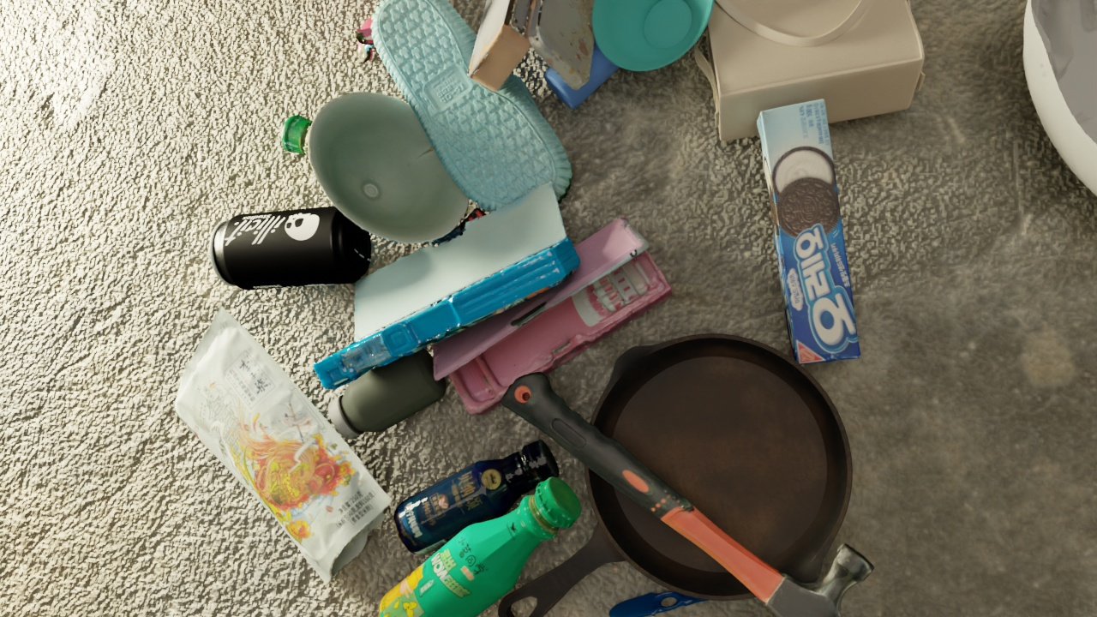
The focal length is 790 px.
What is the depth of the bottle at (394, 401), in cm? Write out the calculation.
Endpoints: (330, 422), (432, 368)
Physical span ≈ 11.4 cm
Apparent span = √((432 - 330)² + (422 - 368)²) = 115 px
Distance = focal length × physical span / apparent span = 790 × 11.4 / 115 = 78.3 cm
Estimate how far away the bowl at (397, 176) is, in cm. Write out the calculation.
Endpoints: (335, 97), (426, 242)
Physical span ≈ 17.3 cm
Apparent span = √((426 - 335)² + (242 - 97)²) = 171 px
Distance = focal length × physical span / apparent span = 790 × 17.3 / 171 = 79.9 cm
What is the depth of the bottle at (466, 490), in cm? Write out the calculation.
Endpoints: (398, 535), (553, 455)
Physical span ≈ 16.5 cm
Apparent span = √((553 - 398)² + (535 - 455)²) = 174 px
Distance = focal length × physical span / apparent span = 790 × 16.5 / 174 = 74.9 cm
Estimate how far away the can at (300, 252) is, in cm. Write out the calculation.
Endpoints: (210, 252), (371, 243)
Physical span ≈ 16.7 cm
Apparent span = √((371 - 210)² + (252 - 243)²) = 161 px
Distance = focal length × physical span / apparent span = 790 × 16.7 / 161 = 81.9 cm
